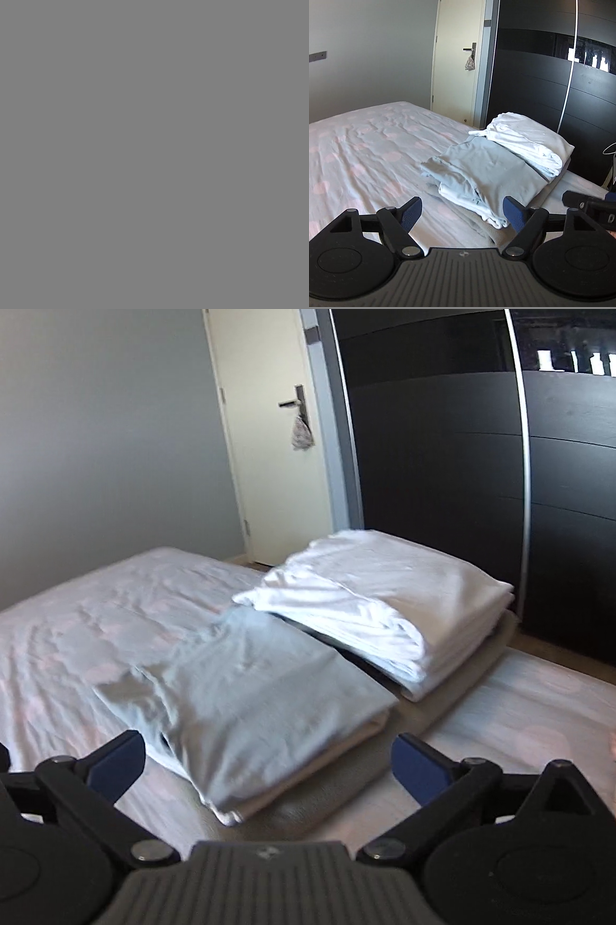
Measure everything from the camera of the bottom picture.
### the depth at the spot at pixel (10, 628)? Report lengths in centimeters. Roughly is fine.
95 centimeters.

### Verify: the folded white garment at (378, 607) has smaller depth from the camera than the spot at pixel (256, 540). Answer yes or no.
Yes.

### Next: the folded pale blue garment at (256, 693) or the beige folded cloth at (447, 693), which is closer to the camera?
The folded pale blue garment.

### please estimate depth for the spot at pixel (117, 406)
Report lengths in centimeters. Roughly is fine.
186 centimeters.

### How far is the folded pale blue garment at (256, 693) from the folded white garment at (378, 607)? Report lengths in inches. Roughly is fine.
7 inches.

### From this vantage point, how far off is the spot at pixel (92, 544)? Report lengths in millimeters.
1959 millimeters.

